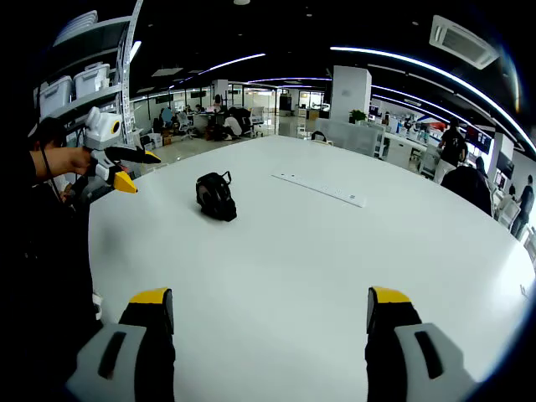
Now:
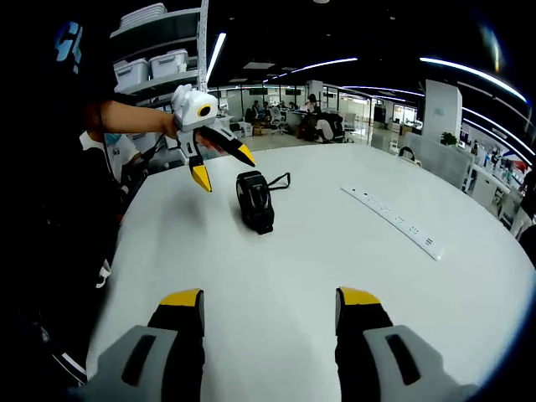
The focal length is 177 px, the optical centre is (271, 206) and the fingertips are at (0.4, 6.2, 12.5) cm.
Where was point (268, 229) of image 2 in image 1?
[233, 216]
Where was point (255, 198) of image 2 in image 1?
[220, 193]
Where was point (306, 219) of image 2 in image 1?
[256, 203]
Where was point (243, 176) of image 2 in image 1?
[205, 178]
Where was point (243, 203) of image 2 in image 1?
[209, 200]
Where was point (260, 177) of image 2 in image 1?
[218, 177]
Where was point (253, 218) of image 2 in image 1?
[220, 210]
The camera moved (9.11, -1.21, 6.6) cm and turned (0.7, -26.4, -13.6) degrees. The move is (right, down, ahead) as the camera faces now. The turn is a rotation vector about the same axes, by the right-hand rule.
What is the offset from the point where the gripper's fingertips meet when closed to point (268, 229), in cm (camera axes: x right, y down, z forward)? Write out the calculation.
In image 1: (233, 216)
Lens distortion: small
With the camera's turn undone = (233, 216) rotated by (-0.7, 26.4, 13.6) degrees = (314, 219)
Disparity in x = 314 - 268 = 46 px
Pixels from centre = 314 - 271 = 43 px
Depth = (focal length × move right - pixels from centre × move ahead) / disparity = (177 × 9.11 - 43 × 6.6) / 46 = (1612.47 - 283.8) / 46 = 1328.67 / 46 = 28.9 cm
Right of the camera = (x - centre x) × depth / focal length = (268 - 271) × 28.9 / 177 = -0.5 cm
Down from the camera = (y - centre y) × depth / focal length = (229 - 206) × 28.9 / 177 = 3.8 cm
Offset = (right, down, depth) - fingertips = (-0.5, 3.8, 28.9) - (0.4, 6.2, 12.5) = (-0.9, -2.4, 16.4) cm
Between the fingers? no
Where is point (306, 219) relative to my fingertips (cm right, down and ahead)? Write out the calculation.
In image 1: (256, 203)
Lens distortion: small
With the camera's turn undone = (256, 203) rotated by (-0.7, 26.4, 13.6) degrees = (341, 212)
Disparity in x = 341 - 306 = 35 px
Pixels from centre = 341 - 271 = 70 px
Depth = (focal length × move right - pixels from centre × move ahead) / disparity = (177 × 9.11 - 70 × 6.6) / 35 = (1612.47 - 462) / 35 = 1150.47 / 35 = 32.9 cm
Right of the camera = (x - centre x) × depth / focal length = (306 - 271) × 32.9 / 177 = 6.5 cm
Down from the camera = (y - centre y) × depth / focal length = (219 - 206) × 32.9 / 177 = 2.4 cm
Offset = (right, down, depth) - fingertips = (6.5, 2.4, 32.9) - (0.4, 6.2, 12.5) = (6.1, -3.8, 20.4) cm
Between the fingers? no
